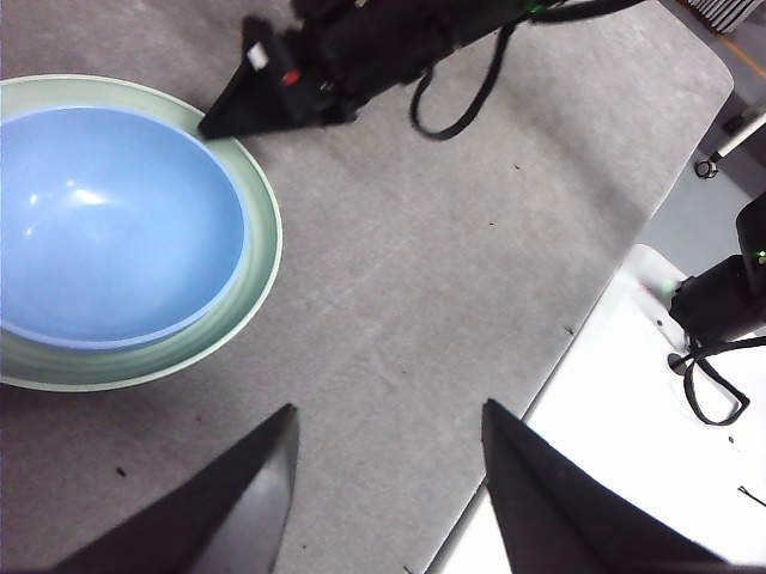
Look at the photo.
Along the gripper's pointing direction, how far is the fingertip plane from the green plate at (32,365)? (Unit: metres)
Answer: 0.12 metres
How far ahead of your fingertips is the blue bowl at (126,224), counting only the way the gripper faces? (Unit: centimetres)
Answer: 21 centimetres
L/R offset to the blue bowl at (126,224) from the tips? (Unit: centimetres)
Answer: Left 16 centimetres
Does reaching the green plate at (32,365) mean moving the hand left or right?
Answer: Left
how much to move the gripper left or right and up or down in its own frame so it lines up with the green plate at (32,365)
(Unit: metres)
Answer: Left 0.16 metres / down 0.05 metres
